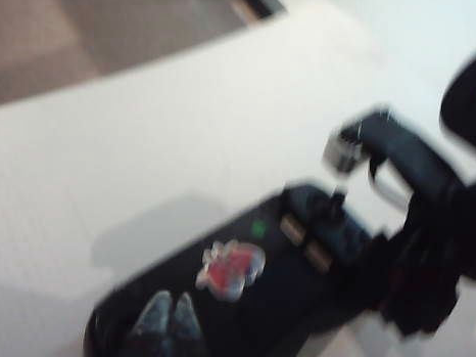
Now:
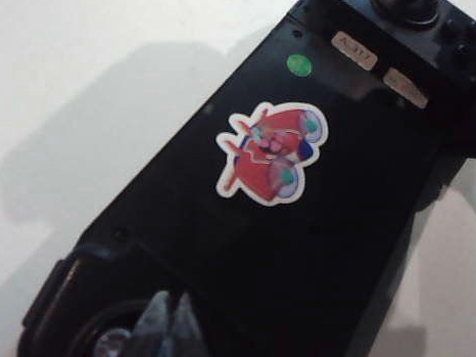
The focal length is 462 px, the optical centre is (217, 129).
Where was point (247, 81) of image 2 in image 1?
[229, 229]
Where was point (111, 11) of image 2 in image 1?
[175, 175]
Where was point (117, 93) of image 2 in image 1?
[164, 218]
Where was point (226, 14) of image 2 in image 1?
[236, 190]
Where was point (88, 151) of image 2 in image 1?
[140, 244]
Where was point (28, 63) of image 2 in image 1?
[126, 192]
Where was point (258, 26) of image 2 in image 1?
[254, 201]
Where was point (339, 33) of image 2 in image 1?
[290, 217]
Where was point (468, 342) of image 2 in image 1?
out of view
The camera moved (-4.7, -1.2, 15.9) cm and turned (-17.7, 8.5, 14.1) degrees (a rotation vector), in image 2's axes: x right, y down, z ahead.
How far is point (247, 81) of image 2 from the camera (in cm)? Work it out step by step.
Same point in image 1: (229, 229)
Lens distortion: small
With the camera's turn undone = (229, 229) rotated by (17.7, -8.5, -14.1) degrees = (167, 89)
Disparity in x = 167 - 247 = -80 px
Pixels from centre = 167 - 217 = -50 px
Depth = (focal length × move right - pixels from centre × move ahead) / disparity = (462 × (-4.7) - (-50) × 15.9) / (-80) = (-2171.4 - (-795)) / (-80) = -1376.4 / (-80) = 17.2 cm
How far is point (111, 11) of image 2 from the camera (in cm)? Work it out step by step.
Same point in image 1: (175, 175)
Lens distortion: small
With the camera's turn undone = (175, 175) rotated by (17.7, -8.5, -14.1) degrees = (99, 49)
Disparity in y = 49 - 11 = 38 px
Pixels from centre = 49 - 129 = -80 px
Depth = (focal length × move down - pixels from centre × move ahead) / disparity = (462 × (-1.2) - (-80) × 15.9) / 38 = (-554.4 - (-1272)) / 38 = 717.6 / 38 = 18.9 cm
